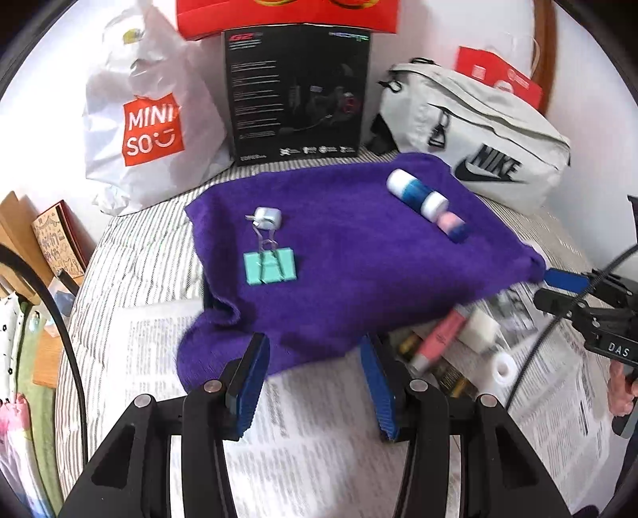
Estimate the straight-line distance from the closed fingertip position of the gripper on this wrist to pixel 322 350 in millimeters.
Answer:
44

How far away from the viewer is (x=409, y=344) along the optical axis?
0.562ft

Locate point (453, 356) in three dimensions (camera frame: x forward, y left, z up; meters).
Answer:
(0.173, -0.115, -0.066)

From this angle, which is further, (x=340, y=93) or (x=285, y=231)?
(x=340, y=93)

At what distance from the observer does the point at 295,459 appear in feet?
0.417

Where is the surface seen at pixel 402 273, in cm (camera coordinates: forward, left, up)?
(22.1, -8.2, 0.3)

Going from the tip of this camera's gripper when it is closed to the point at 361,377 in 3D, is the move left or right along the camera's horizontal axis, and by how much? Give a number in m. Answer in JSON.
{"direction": "right", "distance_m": 0.033}

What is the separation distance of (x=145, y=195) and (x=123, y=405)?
27.7cm

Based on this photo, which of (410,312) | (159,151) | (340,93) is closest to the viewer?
(410,312)

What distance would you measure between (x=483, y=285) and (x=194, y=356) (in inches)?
10.18

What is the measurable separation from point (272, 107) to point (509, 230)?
362mm

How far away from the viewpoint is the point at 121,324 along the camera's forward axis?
0.590ft

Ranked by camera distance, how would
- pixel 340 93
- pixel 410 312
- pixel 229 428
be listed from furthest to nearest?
pixel 340 93
pixel 410 312
pixel 229 428

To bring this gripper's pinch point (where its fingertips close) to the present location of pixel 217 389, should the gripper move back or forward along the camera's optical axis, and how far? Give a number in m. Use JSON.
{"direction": "back", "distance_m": 0.058}

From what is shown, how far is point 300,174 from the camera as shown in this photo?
0.914 feet

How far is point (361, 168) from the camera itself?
29.3cm

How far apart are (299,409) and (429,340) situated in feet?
0.343

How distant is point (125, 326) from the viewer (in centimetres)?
17.8

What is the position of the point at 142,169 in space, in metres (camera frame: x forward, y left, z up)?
(0.237, 0.225, 0.140)

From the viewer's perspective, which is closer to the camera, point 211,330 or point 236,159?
point 211,330

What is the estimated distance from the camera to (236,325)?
0.558ft

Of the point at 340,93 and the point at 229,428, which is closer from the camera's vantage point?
the point at 229,428

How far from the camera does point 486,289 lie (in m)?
0.201

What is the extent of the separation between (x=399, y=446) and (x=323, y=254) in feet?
0.588

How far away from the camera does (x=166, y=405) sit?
2.64 inches

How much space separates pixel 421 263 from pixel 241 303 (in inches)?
6.87

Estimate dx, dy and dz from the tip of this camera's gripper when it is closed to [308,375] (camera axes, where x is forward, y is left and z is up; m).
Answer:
(0.037, 0.005, -0.037)
